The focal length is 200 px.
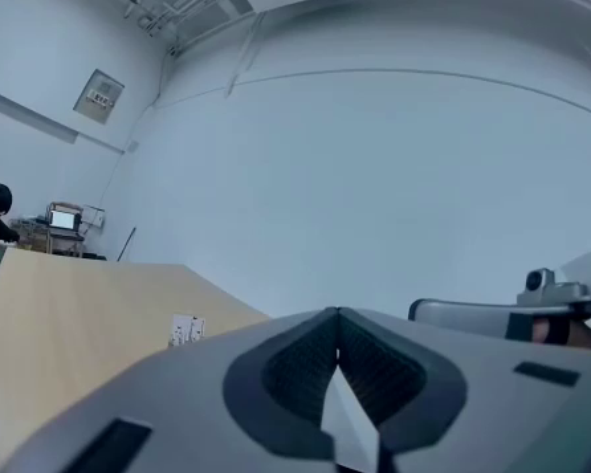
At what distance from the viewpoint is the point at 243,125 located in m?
1.167

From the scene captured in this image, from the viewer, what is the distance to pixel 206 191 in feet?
4.139

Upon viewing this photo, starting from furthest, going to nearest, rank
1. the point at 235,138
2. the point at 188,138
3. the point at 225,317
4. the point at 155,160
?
1. the point at 155,160
2. the point at 188,138
3. the point at 235,138
4. the point at 225,317

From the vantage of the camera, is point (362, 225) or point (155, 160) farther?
point (155, 160)

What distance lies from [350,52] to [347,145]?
697 mm

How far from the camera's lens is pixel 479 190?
559mm

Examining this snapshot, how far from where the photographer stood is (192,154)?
139.7 centimetres

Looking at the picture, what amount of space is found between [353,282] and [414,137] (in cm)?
67.5

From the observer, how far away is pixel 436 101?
63.3 cm

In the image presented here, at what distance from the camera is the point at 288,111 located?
3.302ft

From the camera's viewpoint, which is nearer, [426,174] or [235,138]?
[426,174]

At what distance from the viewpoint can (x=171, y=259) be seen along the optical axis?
4.579 feet

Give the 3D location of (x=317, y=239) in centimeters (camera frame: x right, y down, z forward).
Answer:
(9.4, 1.3, 87.2)

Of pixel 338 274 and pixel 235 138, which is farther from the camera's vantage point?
pixel 235 138

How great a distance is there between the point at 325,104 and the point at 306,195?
0.509m

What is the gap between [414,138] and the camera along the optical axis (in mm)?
686

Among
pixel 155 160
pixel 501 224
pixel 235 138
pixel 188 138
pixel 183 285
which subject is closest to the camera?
pixel 501 224

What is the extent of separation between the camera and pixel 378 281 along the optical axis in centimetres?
74.0

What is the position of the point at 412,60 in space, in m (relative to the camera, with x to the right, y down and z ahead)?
(0.577, -0.910, 0.680)

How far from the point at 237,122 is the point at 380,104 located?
0.911 m

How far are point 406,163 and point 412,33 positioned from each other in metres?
0.925

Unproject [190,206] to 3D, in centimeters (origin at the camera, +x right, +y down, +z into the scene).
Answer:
(-73.0, -19.4, 133.3)

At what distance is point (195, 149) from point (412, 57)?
5.123 feet
